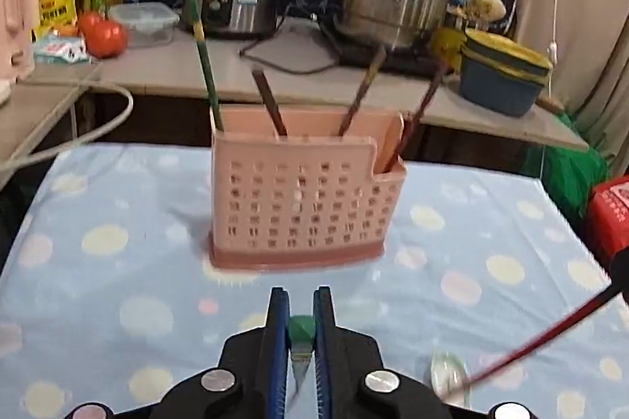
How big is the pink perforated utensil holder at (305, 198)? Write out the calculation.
True size: about 18.0 cm
Opposite edges: (212, 186), (400, 192)
Apparent size = sqrt((400 - 212)^2 + (192 - 186)^2) = 188 px
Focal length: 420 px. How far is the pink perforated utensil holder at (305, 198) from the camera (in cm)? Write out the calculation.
Distance from the camera = focal length * true size / apparent size = 420 * 18.0 / 188 = 40.2 cm
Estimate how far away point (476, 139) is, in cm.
92.5
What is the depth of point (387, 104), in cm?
76.2
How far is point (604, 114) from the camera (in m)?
1.188
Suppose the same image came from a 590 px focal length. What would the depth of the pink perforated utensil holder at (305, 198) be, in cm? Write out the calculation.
Distance from the camera = focal length * true size / apparent size = 590 * 18.0 / 188 = 56.5 cm
